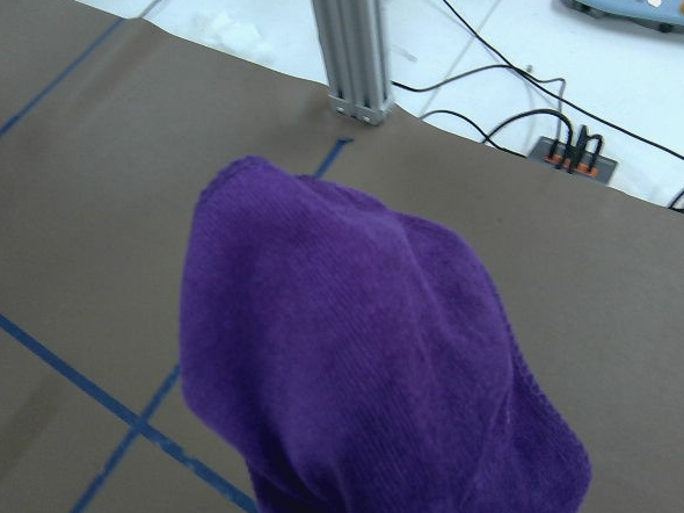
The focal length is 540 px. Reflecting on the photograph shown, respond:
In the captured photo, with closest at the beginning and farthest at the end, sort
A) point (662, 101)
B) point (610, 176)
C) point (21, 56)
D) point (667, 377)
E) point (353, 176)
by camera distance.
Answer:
1. point (667, 377)
2. point (353, 176)
3. point (610, 176)
4. point (662, 101)
5. point (21, 56)

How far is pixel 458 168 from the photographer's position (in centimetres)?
54.1

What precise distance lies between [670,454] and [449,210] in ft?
0.868

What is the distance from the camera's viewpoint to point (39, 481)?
1.440ft

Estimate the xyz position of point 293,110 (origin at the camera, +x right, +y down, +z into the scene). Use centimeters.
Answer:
(-5.5, -16.6, 61.0)

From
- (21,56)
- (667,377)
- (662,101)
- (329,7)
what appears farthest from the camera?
(21,56)

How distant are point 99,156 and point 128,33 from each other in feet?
0.713

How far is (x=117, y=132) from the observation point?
0.633 meters

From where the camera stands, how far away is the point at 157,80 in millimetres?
670

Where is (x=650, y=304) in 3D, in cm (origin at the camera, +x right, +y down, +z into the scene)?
(25.7, 4.0, 44.7)

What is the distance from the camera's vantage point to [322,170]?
0.564m

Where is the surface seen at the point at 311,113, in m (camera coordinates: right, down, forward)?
(-0.035, -0.162, 0.606)

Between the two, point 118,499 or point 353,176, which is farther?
point 353,176

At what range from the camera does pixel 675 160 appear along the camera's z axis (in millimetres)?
621

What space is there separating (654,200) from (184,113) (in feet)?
1.785

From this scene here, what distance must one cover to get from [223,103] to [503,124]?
35.5 centimetres

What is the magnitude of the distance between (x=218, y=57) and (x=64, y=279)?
330mm

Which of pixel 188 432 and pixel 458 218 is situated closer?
pixel 188 432

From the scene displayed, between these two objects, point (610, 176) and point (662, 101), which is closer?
point (610, 176)

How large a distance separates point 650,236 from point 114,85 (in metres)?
0.630

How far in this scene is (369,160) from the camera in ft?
1.840

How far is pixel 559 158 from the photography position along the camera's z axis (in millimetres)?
634

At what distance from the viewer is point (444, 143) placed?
0.559 m
